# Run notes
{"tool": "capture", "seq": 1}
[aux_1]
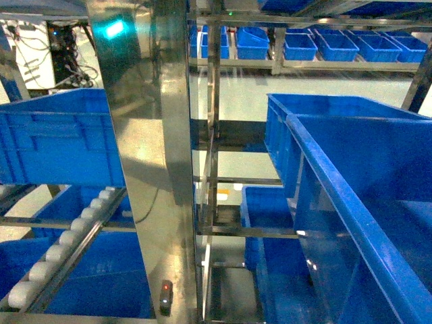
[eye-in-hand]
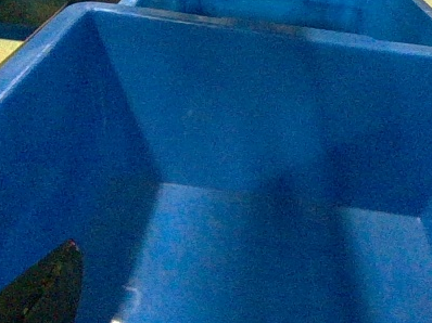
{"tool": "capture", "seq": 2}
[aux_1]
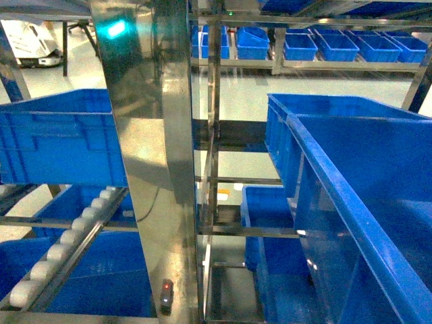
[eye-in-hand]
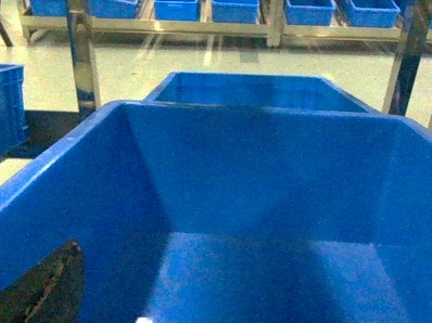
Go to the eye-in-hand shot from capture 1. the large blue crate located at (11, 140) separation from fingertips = 18.9 cm
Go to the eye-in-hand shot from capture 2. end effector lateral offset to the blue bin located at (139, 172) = left 12.1 cm
